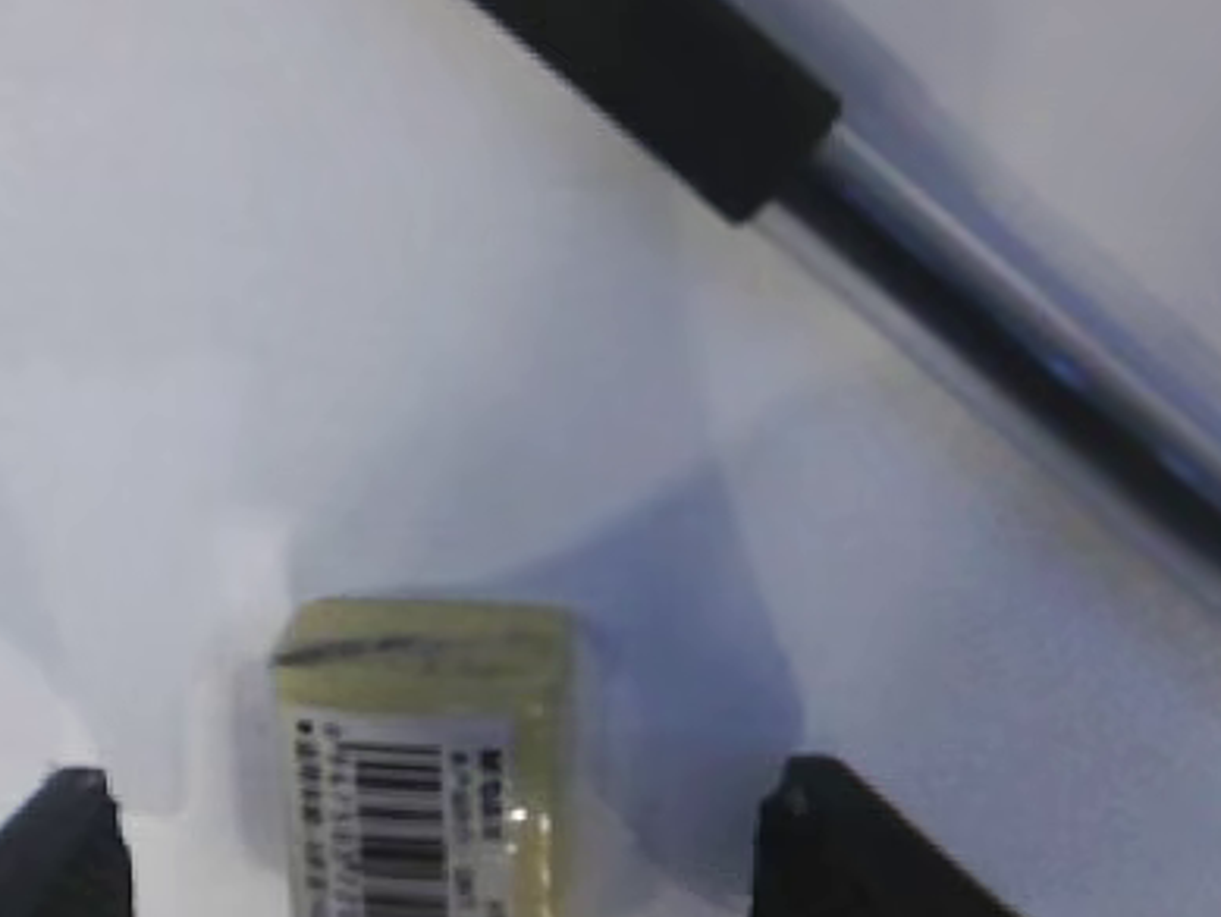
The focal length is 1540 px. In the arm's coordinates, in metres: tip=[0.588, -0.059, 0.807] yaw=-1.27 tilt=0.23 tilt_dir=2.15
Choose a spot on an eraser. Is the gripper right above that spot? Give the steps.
Eraser: at (419, 808)
Going straight down, the gripper lands at: (432, 807)
Gap right in the image ≈ -0.001 m
Gap up in the image ≈ 0.001 m
Image right, in the arm's axes = (cos(yaw), sin(yaw)) = (cos(-1.27), sin(-1.27)) = (0.296, -0.955)
Image up, in the arm's axes = (-sin(yaw), cos(yaw)) = (0.955, 0.296)
Move = gap right × image right + gap up × image up = -0.001 × (0.296, -0.955) + 0.001 × (0.955, 0.296) = (0.001, 0.001) m
Goal = tip + move = (0.588, -0.059) + (0.001, 0.001) = (0.589, -0.058) m
Length of the move = √(0.001² + 0.001²) = 0.001 m
Lined up (within 0.02 m)? 0.001 < 0.02, so yes
